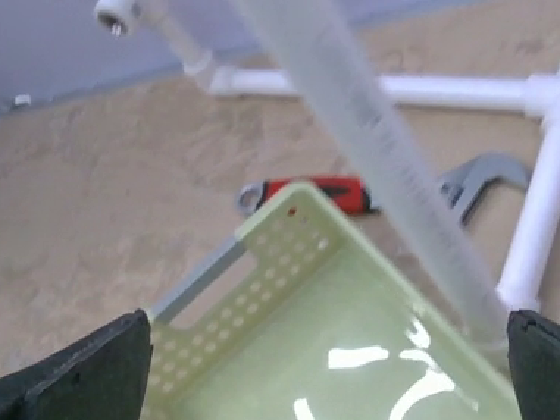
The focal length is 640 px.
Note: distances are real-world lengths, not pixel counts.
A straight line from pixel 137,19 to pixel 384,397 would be 380 mm long.
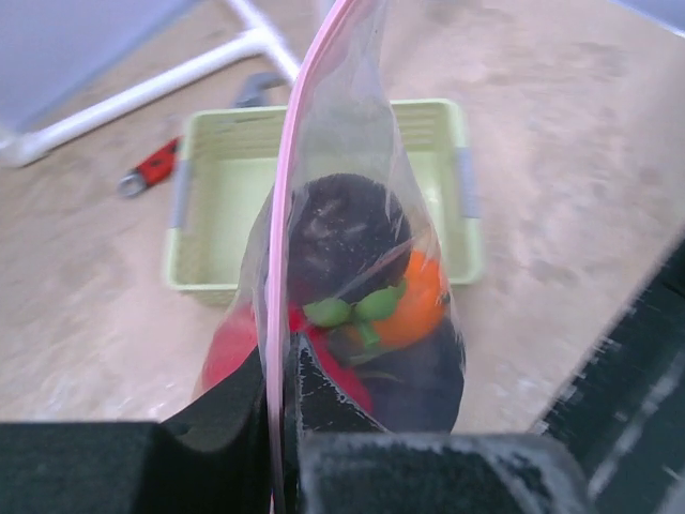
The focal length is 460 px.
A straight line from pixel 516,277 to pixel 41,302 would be 529 mm long.
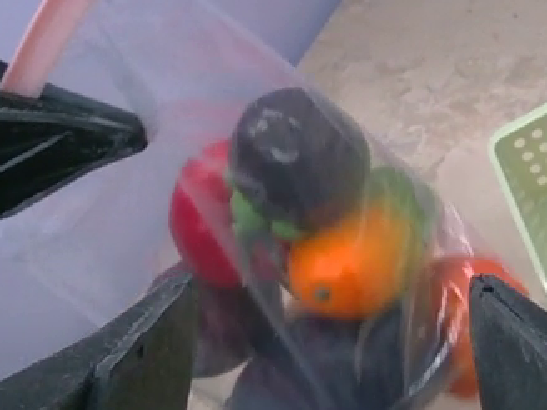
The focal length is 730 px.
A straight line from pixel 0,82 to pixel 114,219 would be 90 mm long.
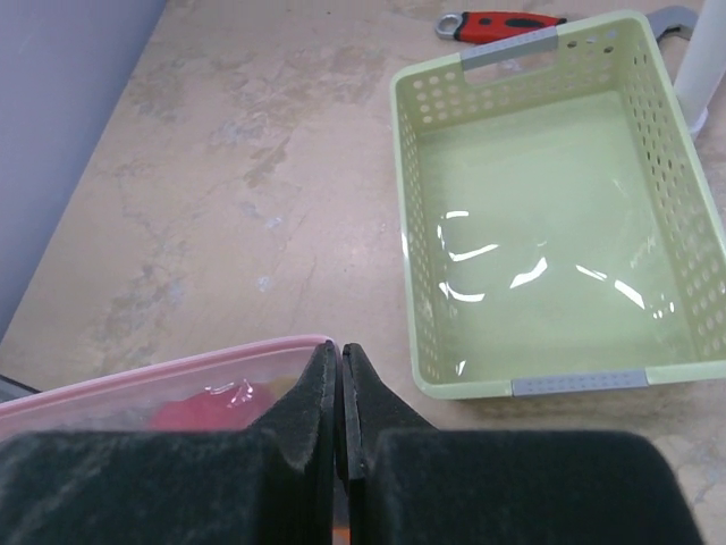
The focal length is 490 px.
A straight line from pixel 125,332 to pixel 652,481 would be 586 mm long.
